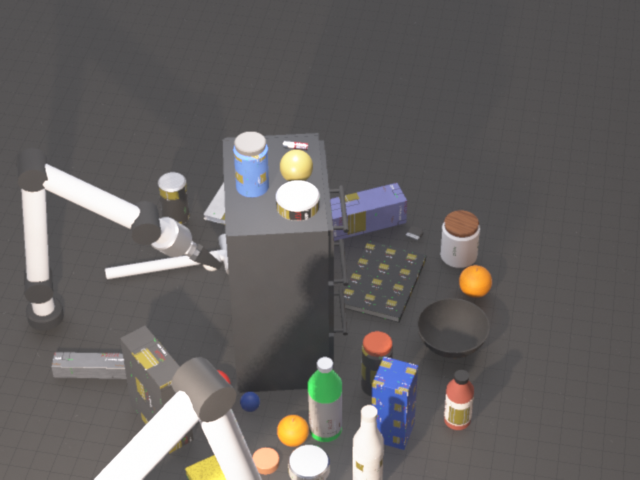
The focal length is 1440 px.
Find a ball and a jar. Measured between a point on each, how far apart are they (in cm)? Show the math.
Ball: at (296, 166), depth ~ 282.8 cm
Jar: at (373, 357), depth ~ 300.3 cm
Difference across the image ~ 42.0 cm
Depth difference = 300.3 - 282.8 = 17.5 cm
Distance = sqrt(difference across the image**2 + depth difference**2) = sqrt(42.0**2 + 17.5**2) = 45.5 cm
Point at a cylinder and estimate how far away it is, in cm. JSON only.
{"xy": [266, 460], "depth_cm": 295.7}
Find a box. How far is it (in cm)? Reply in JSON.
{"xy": [149, 376], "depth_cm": 287.1}
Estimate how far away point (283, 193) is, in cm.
280.4
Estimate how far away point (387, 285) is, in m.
3.307
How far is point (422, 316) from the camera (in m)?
3.196
